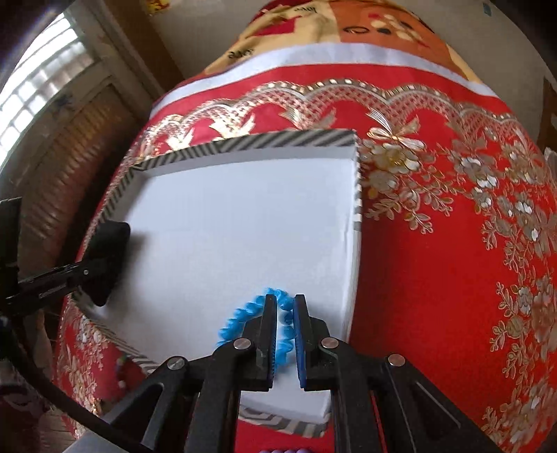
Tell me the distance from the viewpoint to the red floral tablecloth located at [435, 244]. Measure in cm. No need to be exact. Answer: 14 cm
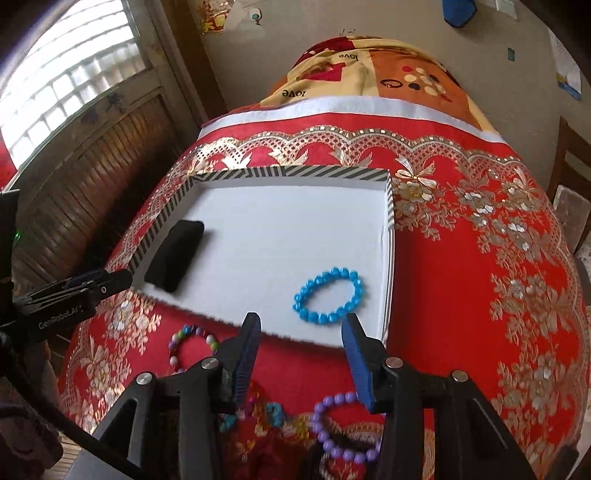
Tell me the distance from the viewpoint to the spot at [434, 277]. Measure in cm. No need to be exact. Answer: 21 cm
